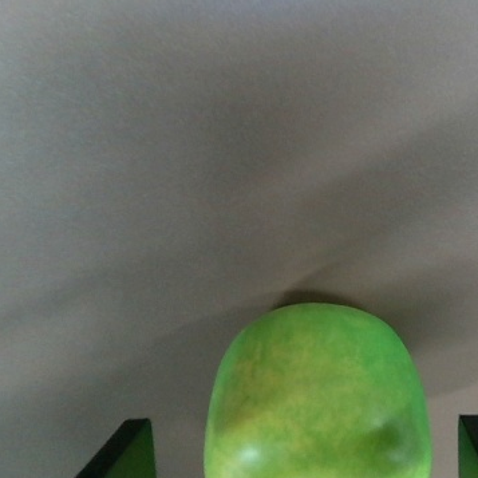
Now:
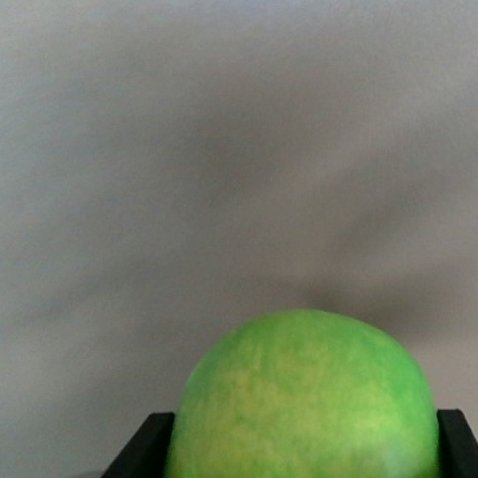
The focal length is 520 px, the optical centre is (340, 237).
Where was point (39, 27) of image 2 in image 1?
[11, 86]
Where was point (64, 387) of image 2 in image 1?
[34, 426]
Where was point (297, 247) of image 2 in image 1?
[269, 303]
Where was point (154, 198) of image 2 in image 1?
[126, 252]
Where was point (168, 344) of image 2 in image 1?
[138, 390]
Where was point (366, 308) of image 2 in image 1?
hidden
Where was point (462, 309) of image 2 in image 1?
[434, 368]
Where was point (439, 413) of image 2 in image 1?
on the gripper
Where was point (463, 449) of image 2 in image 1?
on the gripper
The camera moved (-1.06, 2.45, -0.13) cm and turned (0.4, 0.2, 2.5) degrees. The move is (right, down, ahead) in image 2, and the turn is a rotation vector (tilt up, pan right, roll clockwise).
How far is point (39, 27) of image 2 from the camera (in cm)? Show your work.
Match in image 1: (11, 86)
Lens distortion: small
Without the rotation = (11, 86) rotated by (-0.4, -0.2, -2.5) degrees = (3, 104)
Disparity in y = 104 - 27 = 77 px
Pixels from centre = 104 - 237 = -133 px
Depth = (focal length * move down - pixels from centre * move ahead) / disparity = (520 * 2.45 - (-133) * (-0.13)) / 77 = (1274 - 17.29) / 77 = 1256.71 / 77 = 16.3 cm
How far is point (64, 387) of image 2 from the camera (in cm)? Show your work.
Match in image 1: (34, 426)
Lens distortion: small
Without the rotation = (34, 426) rotated by (-0.4, -0.2, -2.5) degrees = (39, 444)
Disparity in y = 444 - 387 = 57 px
Pixels from centre = 444 - 237 = 207 px
Depth = (focal length * move down - pixels from centre * move ahead) / disparity = (520 * 2.45 - 207 * (-0.13)) / 57 = (1274 - (-26.91)) / 57 = 1300.91 / 57 = 22.8 cm
